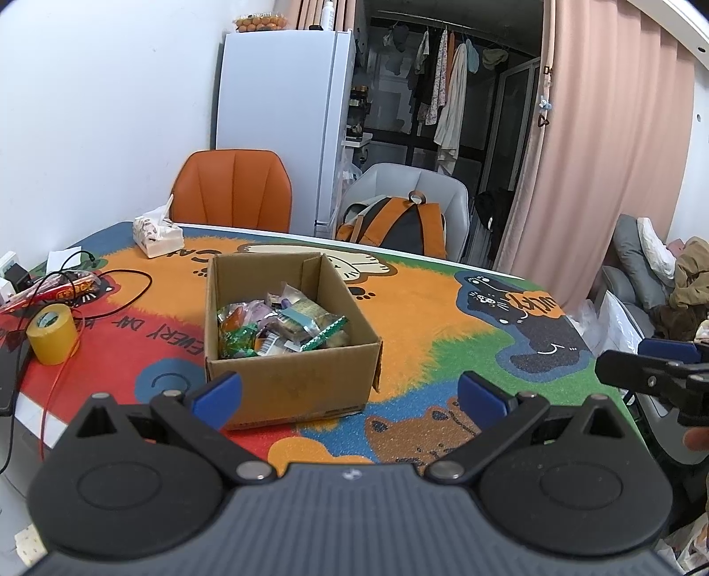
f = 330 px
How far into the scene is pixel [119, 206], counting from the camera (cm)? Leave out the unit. 79.7
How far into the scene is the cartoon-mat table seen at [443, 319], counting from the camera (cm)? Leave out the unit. 53.6
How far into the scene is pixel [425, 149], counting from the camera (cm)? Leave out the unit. 318.0
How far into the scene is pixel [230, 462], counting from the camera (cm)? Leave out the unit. 6.0
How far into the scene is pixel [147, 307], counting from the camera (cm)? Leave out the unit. 44.8
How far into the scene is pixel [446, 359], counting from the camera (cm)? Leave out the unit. 44.2
